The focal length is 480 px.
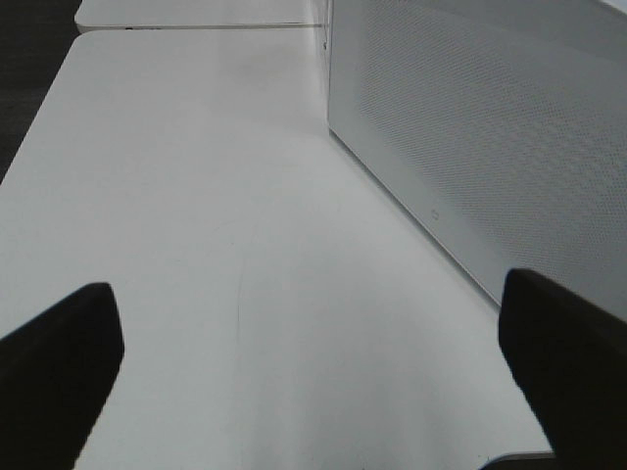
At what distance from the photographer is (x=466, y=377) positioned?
0.36 metres

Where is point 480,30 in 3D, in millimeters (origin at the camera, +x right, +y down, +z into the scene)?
(103, -112, 298)

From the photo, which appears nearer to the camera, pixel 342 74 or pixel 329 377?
pixel 329 377

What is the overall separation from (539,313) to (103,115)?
0.57 m

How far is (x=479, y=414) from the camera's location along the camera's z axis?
0.34 meters

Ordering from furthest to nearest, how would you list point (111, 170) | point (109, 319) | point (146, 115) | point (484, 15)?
point (146, 115)
point (111, 170)
point (484, 15)
point (109, 319)

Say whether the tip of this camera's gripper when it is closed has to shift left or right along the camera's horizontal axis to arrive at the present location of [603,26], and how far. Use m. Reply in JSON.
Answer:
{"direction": "right", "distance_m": 0.138}

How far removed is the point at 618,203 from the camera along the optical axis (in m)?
0.26

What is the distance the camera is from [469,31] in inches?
12.05

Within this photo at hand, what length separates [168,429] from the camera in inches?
13.32

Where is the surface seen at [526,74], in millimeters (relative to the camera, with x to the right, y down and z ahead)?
(123, -80, 280)

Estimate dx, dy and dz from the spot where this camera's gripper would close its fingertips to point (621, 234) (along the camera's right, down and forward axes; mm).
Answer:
(168, -20, 143)

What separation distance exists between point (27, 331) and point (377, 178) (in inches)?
16.73

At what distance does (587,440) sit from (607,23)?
0.21 metres

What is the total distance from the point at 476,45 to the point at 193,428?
0.32 metres

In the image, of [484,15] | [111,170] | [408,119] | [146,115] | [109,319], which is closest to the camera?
[109,319]

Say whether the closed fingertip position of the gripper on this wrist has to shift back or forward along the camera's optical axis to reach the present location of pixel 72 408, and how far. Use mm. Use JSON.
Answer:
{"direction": "back", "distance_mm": 21}

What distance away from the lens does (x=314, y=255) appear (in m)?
0.44

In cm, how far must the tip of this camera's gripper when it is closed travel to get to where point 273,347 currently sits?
26.9

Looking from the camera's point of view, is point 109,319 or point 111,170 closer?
point 109,319

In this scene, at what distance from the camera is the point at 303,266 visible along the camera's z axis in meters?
0.43

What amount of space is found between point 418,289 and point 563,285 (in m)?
0.12

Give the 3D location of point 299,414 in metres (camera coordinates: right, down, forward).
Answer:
(-0.009, 0.143, 0.345)

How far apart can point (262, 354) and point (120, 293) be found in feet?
0.44

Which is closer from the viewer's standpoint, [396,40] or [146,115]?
[396,40]

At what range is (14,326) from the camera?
0.39 meters

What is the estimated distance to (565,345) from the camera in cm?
9.6
